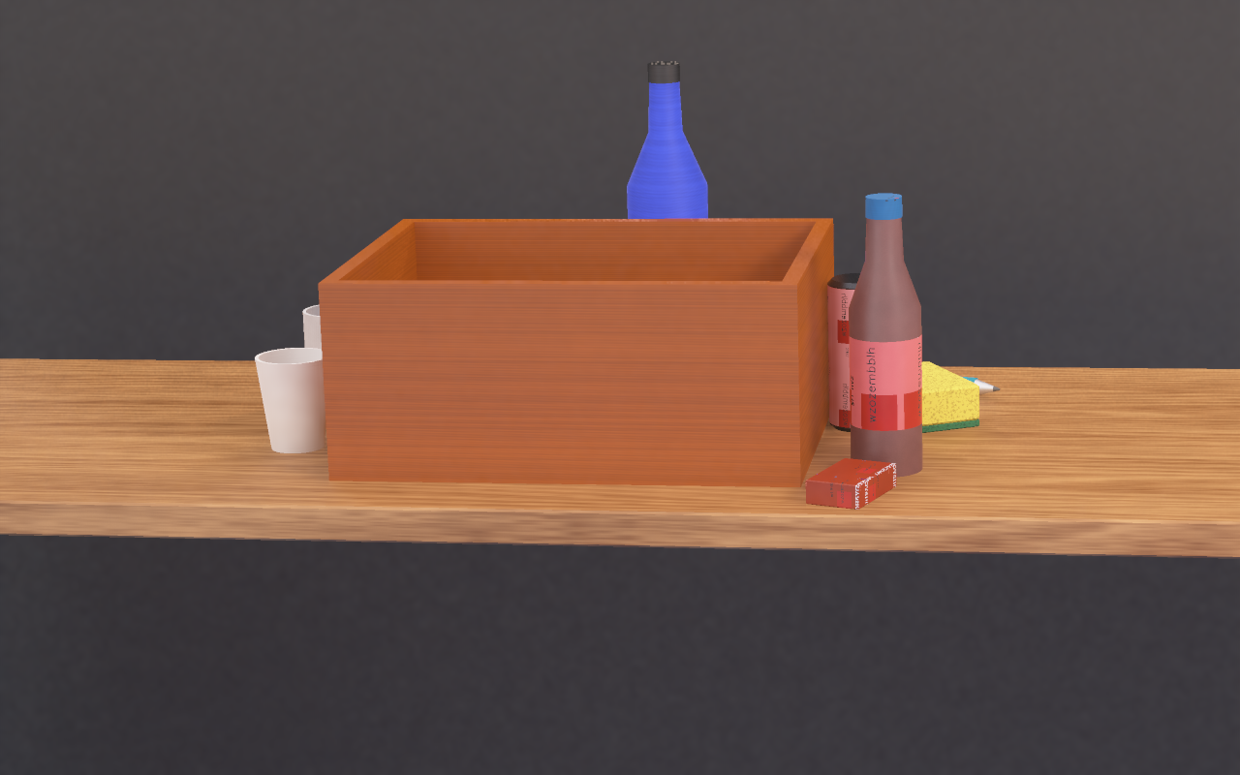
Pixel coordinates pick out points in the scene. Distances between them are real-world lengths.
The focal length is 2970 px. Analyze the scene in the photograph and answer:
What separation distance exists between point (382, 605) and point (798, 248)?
0.811 metres

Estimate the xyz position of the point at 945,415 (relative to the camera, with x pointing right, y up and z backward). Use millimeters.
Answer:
(285, -24, -2603)

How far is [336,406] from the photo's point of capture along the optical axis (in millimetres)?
2491

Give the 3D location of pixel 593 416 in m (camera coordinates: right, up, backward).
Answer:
(-0.022, -0.024, -2.455)

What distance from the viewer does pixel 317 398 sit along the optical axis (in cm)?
259.3

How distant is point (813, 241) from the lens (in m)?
2.580

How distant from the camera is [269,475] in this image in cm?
253.2

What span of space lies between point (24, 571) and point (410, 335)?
1033 millimetres

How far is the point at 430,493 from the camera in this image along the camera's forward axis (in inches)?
96.75

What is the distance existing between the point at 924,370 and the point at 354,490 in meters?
0.542

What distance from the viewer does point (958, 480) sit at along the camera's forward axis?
2447mm

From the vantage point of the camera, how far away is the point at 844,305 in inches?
101.70

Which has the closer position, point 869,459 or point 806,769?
point 869,459

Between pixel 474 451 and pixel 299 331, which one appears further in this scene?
pixel 299 331

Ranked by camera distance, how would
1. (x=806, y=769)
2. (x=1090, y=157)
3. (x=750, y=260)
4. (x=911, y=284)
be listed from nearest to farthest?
(x=911, y=284), (x=750, y=260), (x=1090, y=157), (x=806, y=769)

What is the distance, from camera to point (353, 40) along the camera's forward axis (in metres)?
3.128

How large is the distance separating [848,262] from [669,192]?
38.6cm
